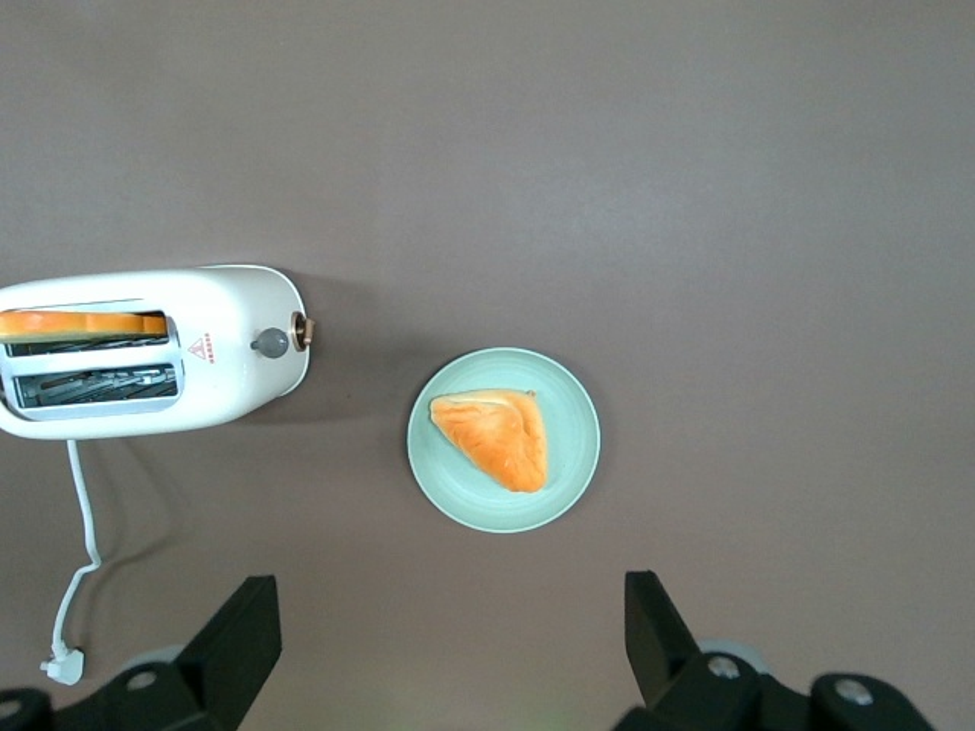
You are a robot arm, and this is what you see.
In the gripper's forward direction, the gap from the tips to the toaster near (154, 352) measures 31 centimeters.
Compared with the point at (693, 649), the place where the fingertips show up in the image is higher.
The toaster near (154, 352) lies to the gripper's left.
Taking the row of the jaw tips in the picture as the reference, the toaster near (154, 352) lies above it.
